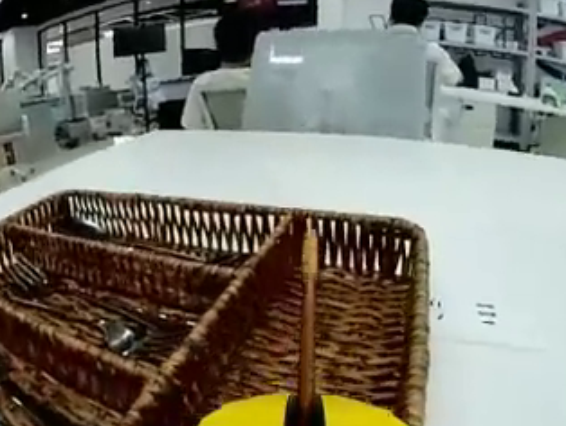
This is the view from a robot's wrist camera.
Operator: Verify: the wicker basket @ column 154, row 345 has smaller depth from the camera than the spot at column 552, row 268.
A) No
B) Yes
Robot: B
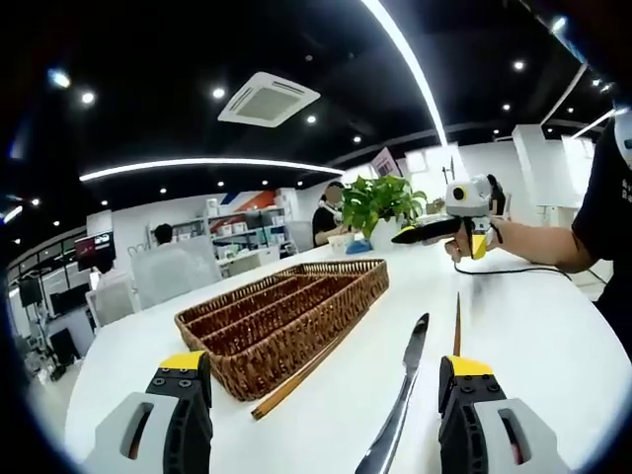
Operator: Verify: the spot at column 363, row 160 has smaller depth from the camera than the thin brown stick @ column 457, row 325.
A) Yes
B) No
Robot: B
